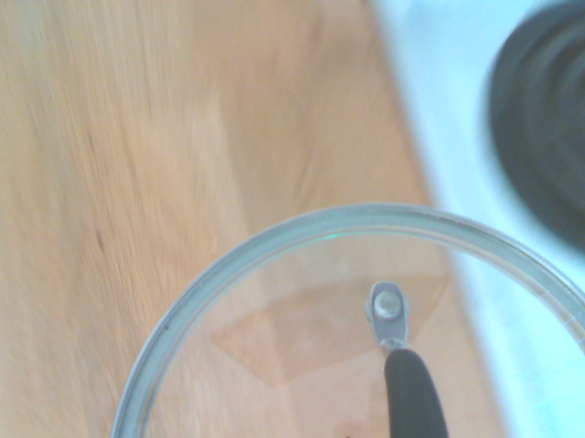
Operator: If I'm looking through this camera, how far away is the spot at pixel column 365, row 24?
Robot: about 31.9 centimetres
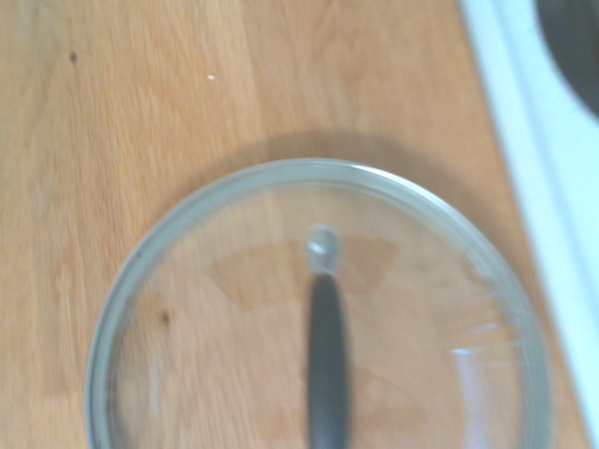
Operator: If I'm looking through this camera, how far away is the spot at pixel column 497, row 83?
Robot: about 27.2 centimetres
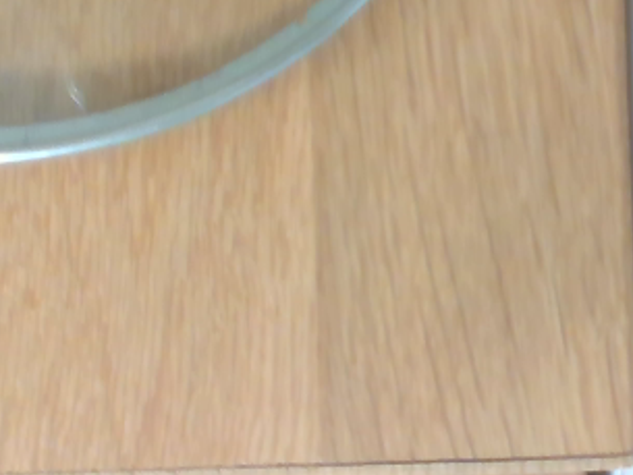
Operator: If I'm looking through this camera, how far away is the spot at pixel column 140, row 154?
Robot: about 21.2 centimetres
